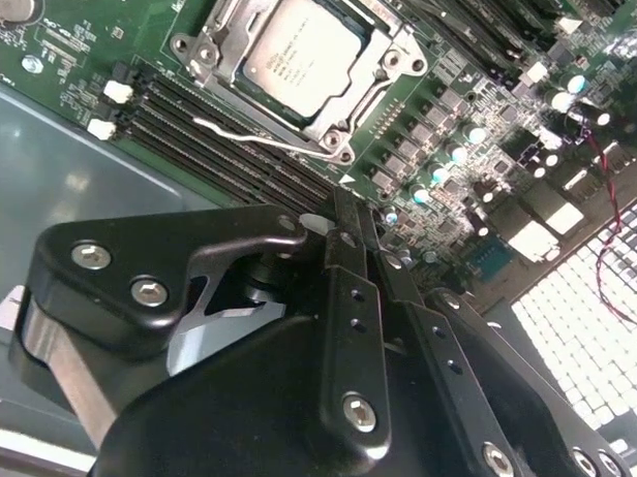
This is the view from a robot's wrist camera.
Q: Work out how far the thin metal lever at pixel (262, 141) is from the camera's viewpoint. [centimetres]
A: The thin metal lever at pixel (262, 141) sits about 21.0 centimetres away.
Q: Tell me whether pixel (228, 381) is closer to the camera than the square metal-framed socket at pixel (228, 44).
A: yes
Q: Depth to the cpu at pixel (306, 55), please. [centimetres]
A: Approximately 18.2 centimetres.
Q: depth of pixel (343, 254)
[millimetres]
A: Maybe 113 millimetres.
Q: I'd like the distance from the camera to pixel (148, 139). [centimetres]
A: It's roughly 20.6 centimetres from the lens.
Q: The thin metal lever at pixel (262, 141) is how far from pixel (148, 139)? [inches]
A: Estimated: 2.3 inches.
